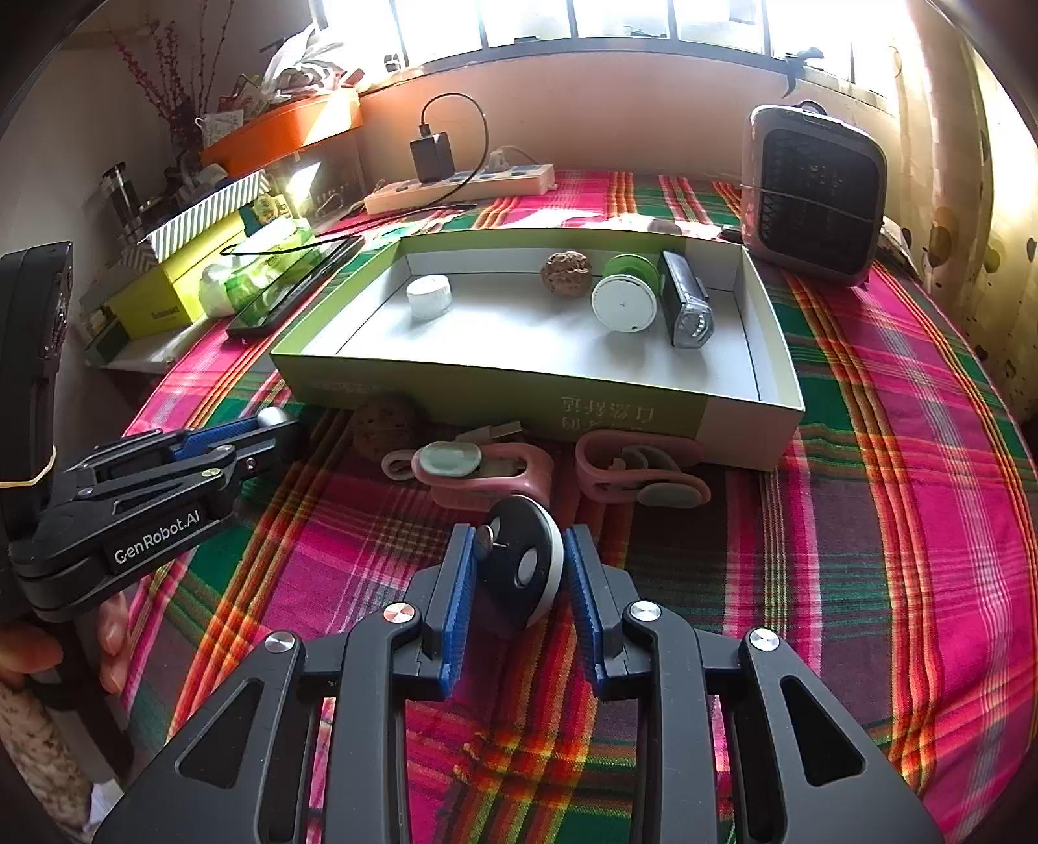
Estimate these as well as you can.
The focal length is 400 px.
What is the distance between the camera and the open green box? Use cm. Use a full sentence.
Measured from the camera, the open green box is 14.6 centimeters away.

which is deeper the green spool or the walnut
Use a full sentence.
When the green spool and the walnut are compared by camera distance, the farther is the green spool.

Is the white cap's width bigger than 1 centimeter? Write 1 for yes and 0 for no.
1

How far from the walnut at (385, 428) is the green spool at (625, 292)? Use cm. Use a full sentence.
The 3D distance between the green spool and the walnut comes to 12.9 centimeters.

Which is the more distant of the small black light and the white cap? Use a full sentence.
Comparing how far the small black light and the white cap are from the camera, the farther is the white cap.

